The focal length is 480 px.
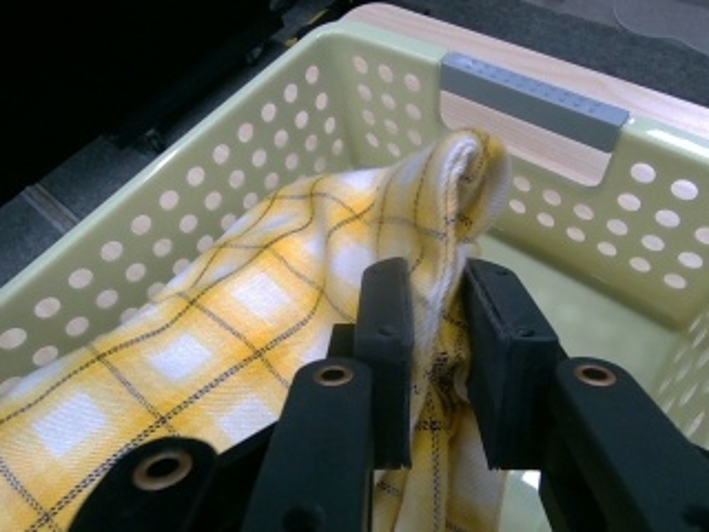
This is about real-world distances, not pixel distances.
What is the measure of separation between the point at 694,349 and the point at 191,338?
16.8cm

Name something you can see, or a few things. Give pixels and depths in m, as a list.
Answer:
- grey handle bar (532, 100): 0.181 m

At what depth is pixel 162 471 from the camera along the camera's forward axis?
6.0 cm

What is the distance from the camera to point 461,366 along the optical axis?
9.2 cm

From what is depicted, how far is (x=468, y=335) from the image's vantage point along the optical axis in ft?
0.304

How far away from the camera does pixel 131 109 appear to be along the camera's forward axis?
1209 mm

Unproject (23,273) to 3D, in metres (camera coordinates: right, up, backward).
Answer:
(-0.116, -0.003, -0.178)

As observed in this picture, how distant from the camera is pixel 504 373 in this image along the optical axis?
75 millimetres

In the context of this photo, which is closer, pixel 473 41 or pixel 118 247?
pixel 118 247

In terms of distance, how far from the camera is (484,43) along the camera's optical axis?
0.332 m

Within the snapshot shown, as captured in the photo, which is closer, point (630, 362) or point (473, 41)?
point (630, 362)

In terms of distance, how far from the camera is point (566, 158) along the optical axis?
0.265 m

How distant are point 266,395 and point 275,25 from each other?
1486mm

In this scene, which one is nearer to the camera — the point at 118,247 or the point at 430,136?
the point at 118,247

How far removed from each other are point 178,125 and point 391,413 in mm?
1431

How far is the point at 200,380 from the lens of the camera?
0.409 ft

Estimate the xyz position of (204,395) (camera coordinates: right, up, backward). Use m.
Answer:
(-0.036, -0.032, -0.120)

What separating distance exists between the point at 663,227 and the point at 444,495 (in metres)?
0.146
